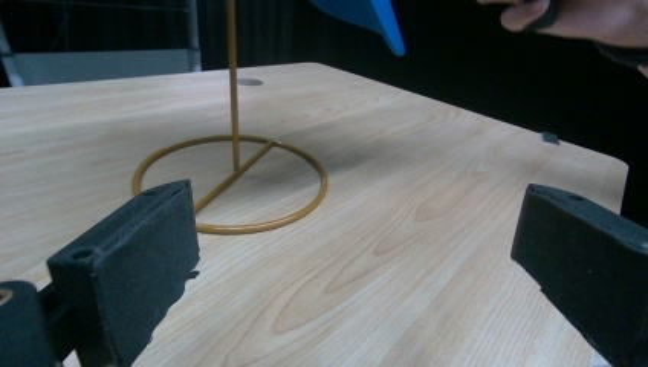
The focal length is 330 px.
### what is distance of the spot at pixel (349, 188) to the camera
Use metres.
Approximately 0.30 m.

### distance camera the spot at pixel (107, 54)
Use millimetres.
Around 1511 mm.

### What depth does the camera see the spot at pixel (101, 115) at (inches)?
I'd say 15 in.

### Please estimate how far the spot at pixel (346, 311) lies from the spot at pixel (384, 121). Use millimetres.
Somewhere around 335 mm.

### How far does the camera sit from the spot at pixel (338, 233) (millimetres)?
240 mm, roughly.

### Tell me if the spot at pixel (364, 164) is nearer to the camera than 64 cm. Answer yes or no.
Yes

